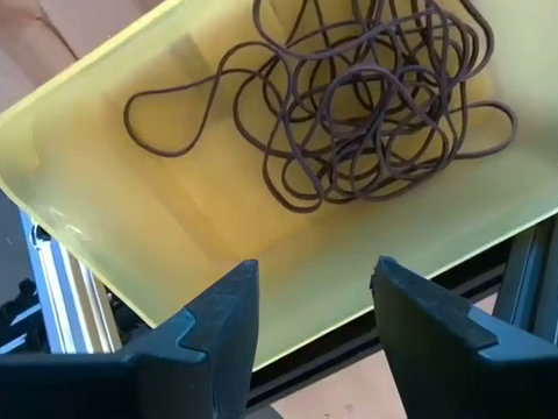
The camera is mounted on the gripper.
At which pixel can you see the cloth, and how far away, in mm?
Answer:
The camera can't see the cloth from here.
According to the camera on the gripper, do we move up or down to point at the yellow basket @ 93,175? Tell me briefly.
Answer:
Up.
